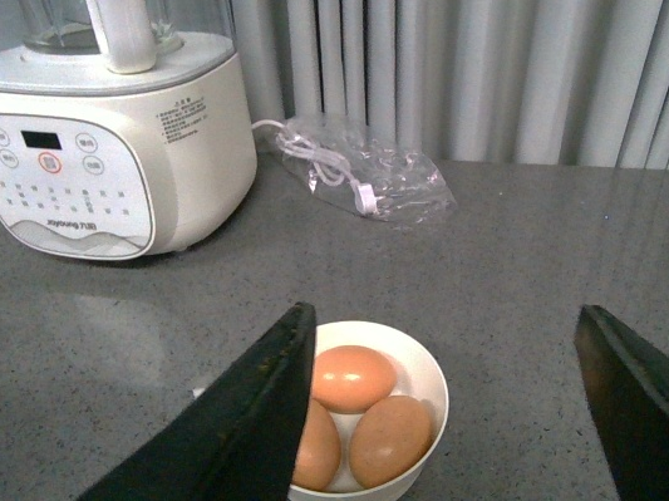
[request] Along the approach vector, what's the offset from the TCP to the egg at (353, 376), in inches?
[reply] ~5 inches
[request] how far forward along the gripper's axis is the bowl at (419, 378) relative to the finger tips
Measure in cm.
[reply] ~14 centimeters
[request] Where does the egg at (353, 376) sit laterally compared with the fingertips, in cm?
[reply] 4 centimeters left
